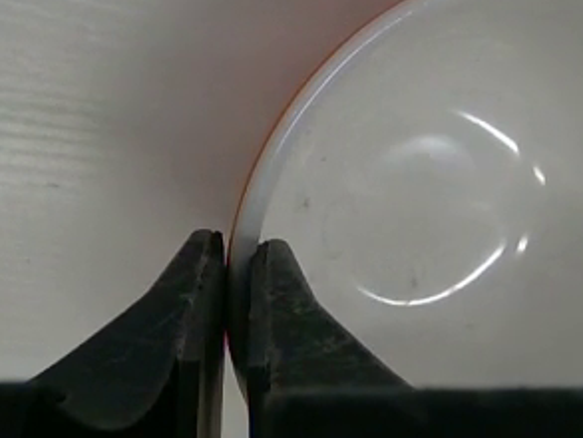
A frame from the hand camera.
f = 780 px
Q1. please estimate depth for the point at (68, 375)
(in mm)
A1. 82 millimeters.

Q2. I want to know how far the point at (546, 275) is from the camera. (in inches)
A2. 7.6 inches.

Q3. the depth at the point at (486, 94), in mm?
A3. 174 millimeters.

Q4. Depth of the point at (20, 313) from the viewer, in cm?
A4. 20.8 centimeters.

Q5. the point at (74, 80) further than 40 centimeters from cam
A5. No.

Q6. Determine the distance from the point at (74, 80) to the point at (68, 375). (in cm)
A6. 11.8 centimeters.

